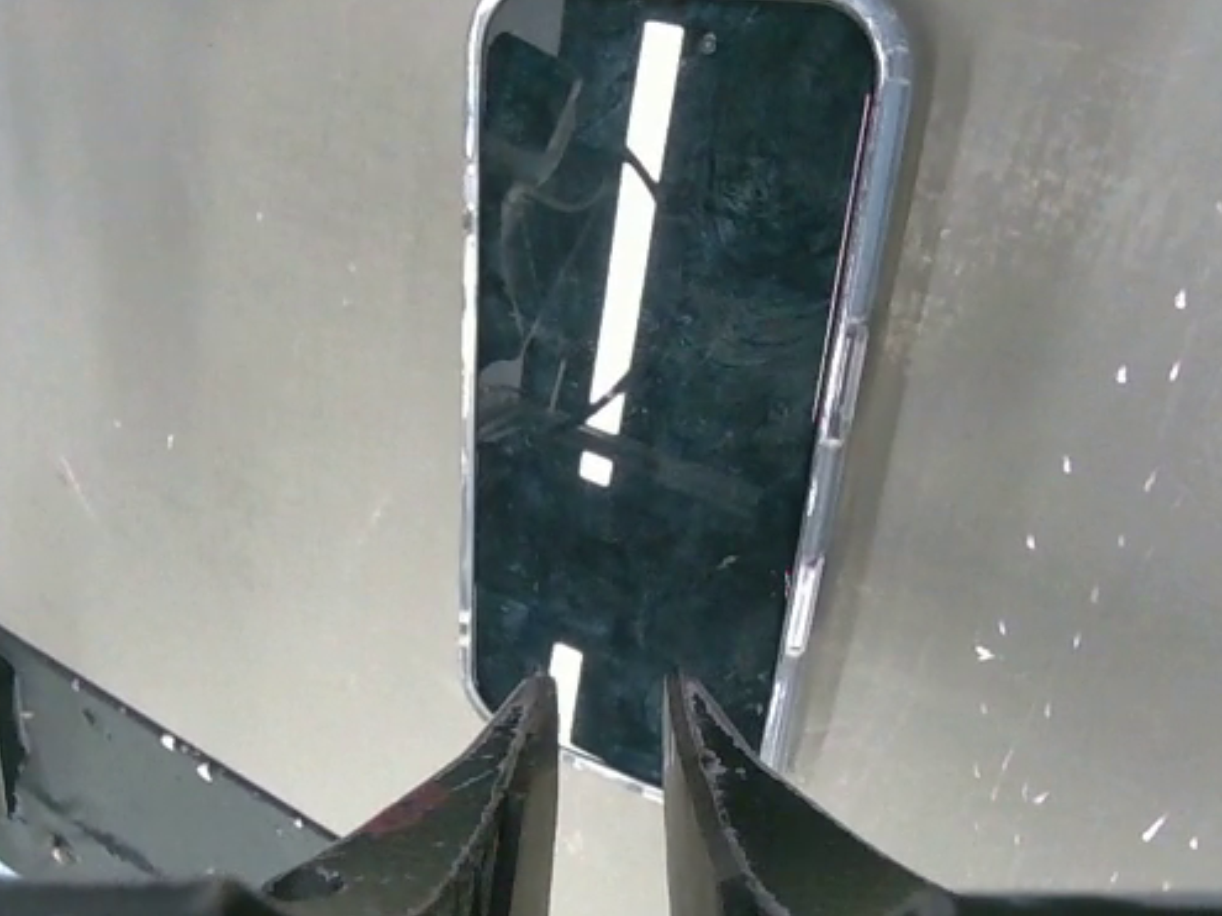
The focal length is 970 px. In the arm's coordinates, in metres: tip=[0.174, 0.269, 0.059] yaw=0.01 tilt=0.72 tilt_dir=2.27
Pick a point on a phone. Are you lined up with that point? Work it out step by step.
Phone: pixel (682, 134)
Where the gripper would land if lowered vertically: (714, 613)
Offset right in the image ~ -0.007 m
Offset up in the image ~ 0.082 m
Image right, in the arm's axes = (cos(yaw), sin(yaw)) = (cos(0.01), sin(0.01)) = (1.000, 0.010)
Image up, in the arm's axes = (-sin(yaw), cos(yaw)) = (-0.010, 1.000)
Move = offset right * image right + offset up * image up = -0.007 * (1.000, 0.010) + 0.082 * (-0.010, 1.000) = (-0.008, 0.082) m
New position = tip + move = (0.174, 0.269) + (-0.008, 0.082) = (0.166, 0.351) m
Distance to move = sqrt((-0.008)**2 + 0.082**2) = 0.082 m
Lined up (within 0.02 m)? 0.082 >= 0.02, so no
